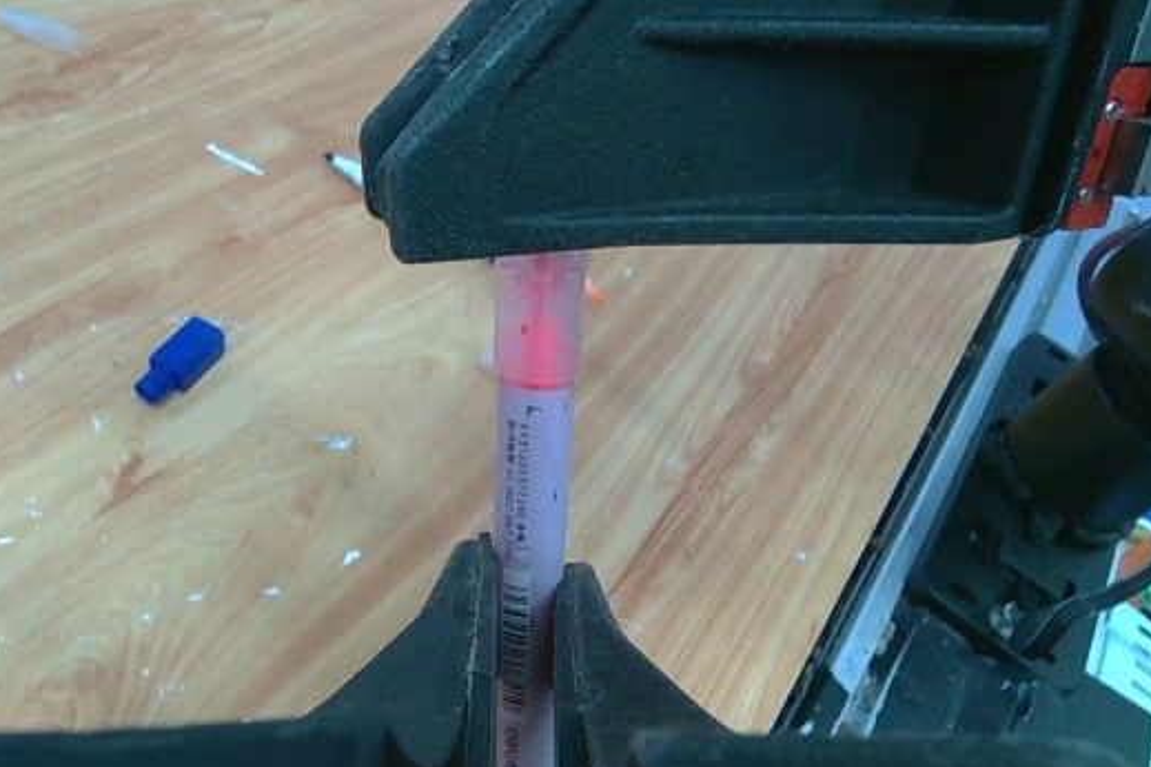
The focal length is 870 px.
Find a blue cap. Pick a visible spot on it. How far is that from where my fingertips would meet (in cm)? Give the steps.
Where the fingertips would meet: pixel (530, 574), depth ≈ 14.9 cm
Blue cap: pixel (178, 360), depth ≈ 27.8 cm
Forward = object depth - fingertip depth = 27.8 - 14.9 = 12.9 cm
Right of the fingertips ≈ -11.4 cm
Down from the fingertips ≈ -5.3 cm
Straight-line distance = √(forward² + right² + down²) = √(12.9² + (-11.4)² + (-5.3)²) = 18.0 cm
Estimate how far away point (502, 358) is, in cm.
12.0
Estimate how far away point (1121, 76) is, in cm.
10.2
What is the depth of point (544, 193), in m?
0.10
